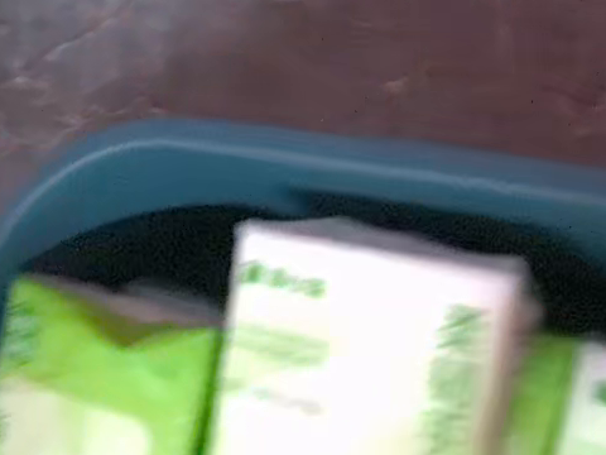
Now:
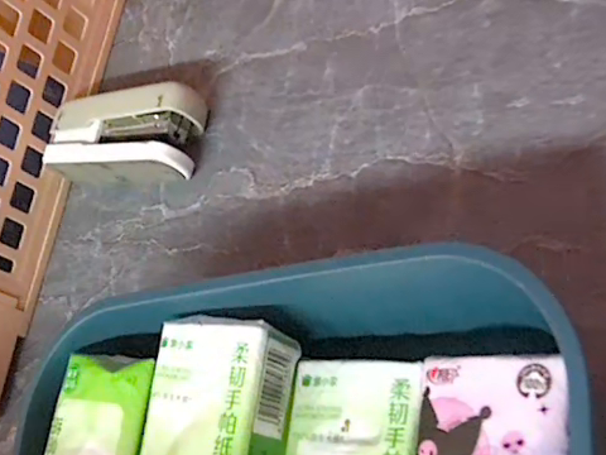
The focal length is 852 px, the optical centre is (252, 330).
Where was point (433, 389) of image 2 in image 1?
out of view
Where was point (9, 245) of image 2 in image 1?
out of view
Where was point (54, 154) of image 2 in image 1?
out of view
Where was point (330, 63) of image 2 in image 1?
out of view
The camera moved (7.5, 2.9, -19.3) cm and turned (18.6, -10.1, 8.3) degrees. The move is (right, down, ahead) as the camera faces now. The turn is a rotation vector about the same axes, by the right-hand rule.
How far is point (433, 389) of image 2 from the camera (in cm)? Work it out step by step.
Match in image 1: out of view, so can't triangulate
Depth by eye ≈ 29.3 cm
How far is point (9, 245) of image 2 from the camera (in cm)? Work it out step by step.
Match in image 1: out of view, so can't triangulate
Depth by eye ≈ 48.7 cm
